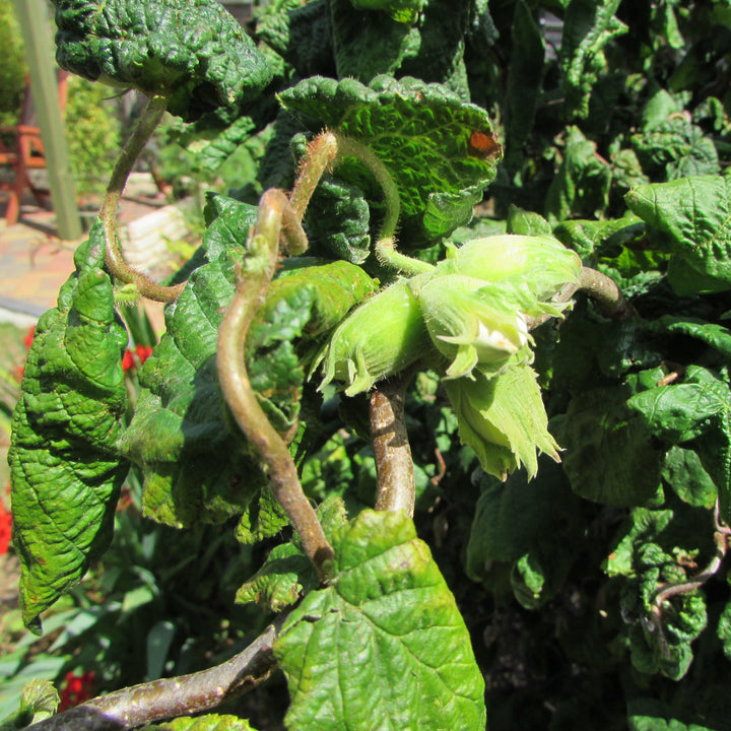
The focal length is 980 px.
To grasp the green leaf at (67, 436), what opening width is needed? 2.2 centimetres
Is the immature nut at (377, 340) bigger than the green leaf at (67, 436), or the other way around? the green leaf
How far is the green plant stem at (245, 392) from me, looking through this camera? 15.9 centimetres
